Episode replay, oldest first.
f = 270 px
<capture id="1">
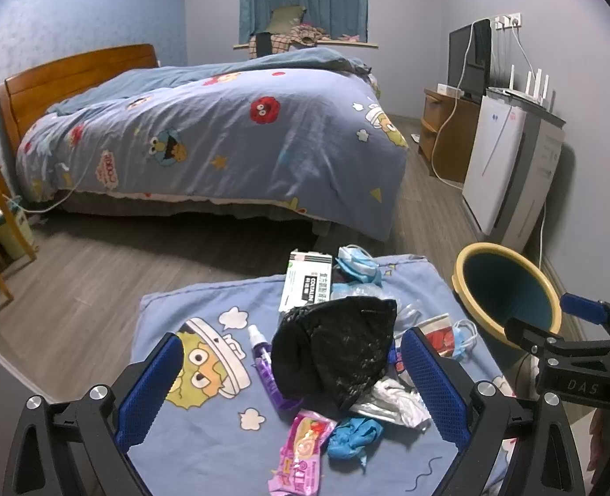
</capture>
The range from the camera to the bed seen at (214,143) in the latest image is 0.66 m.
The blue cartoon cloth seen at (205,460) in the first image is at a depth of 0.22 m.
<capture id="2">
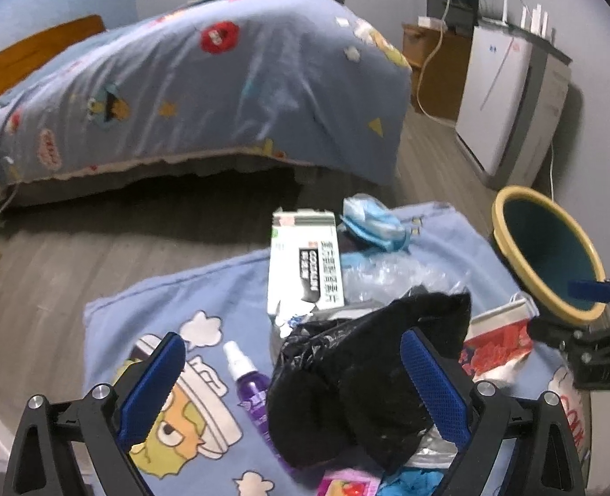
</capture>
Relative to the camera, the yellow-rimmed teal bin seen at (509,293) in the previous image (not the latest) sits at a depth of 0.49 m.
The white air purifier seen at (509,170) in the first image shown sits 0.73 m from the camera.
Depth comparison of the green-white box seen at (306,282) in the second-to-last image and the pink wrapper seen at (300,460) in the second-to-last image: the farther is the green-white box.
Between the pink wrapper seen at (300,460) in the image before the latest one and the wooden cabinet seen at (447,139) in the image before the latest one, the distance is 1.57 m.
